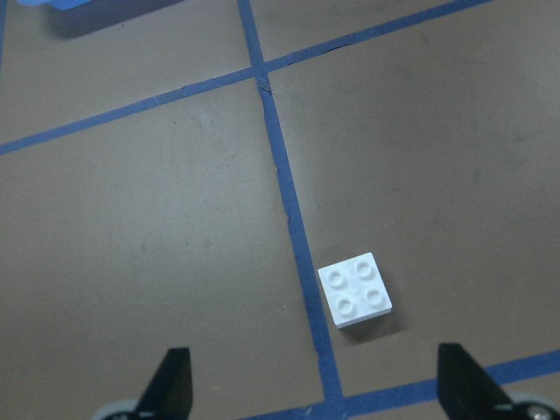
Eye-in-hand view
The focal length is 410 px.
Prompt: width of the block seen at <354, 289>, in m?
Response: 0.03 m.

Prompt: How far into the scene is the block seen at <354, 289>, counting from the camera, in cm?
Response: 22 cm.

